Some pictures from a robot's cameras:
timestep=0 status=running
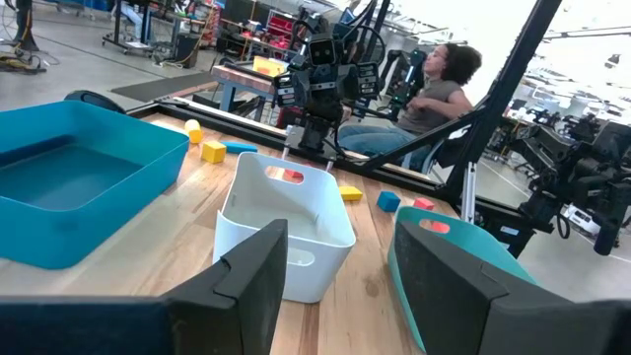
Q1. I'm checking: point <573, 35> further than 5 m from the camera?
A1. no

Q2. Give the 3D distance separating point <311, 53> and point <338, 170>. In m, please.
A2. about 0.282 m

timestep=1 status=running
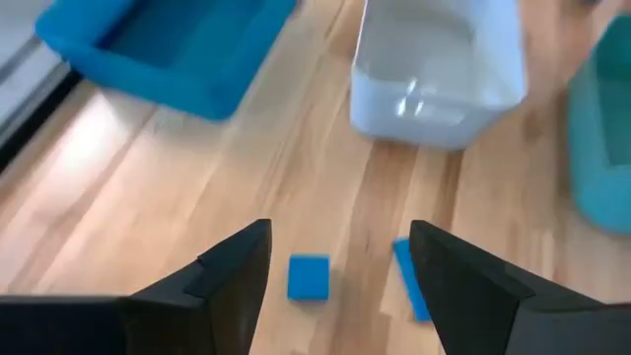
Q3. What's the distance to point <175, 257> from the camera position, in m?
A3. about 0.267 m

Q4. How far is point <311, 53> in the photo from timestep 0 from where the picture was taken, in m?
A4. about 0.562 m

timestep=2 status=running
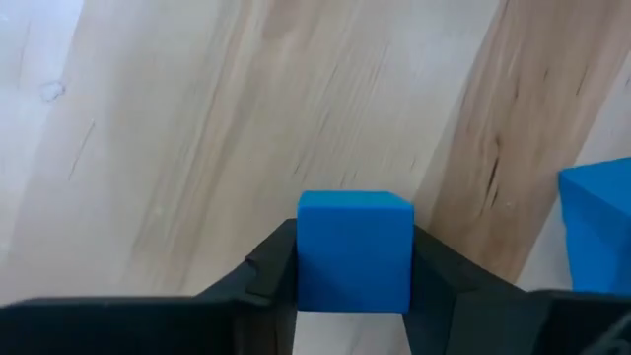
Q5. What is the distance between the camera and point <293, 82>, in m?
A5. about 0.107 m

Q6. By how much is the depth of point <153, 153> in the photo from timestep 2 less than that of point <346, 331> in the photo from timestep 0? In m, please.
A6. 0.203 m

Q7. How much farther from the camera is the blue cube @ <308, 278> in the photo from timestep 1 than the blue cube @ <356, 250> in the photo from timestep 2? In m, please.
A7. 0.156 m

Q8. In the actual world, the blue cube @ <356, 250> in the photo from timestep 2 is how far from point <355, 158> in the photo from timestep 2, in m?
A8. about 0.036 m

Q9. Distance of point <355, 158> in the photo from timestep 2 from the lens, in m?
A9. about 0.108 m

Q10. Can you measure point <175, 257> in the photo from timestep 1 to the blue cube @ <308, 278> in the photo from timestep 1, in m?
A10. about 0.116 m

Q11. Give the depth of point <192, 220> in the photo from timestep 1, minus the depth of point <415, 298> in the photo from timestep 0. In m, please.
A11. 0.191 m

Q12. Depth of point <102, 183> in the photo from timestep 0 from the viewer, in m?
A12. about 0.411 m

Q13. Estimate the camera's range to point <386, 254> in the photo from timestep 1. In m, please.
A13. about 0.272 m

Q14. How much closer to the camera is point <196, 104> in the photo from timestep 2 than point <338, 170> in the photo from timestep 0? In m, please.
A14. 0.642 m

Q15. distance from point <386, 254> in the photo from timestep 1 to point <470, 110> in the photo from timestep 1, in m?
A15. about 0.135 m

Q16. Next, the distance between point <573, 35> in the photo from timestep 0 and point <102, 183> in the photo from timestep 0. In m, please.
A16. about 4.554 m

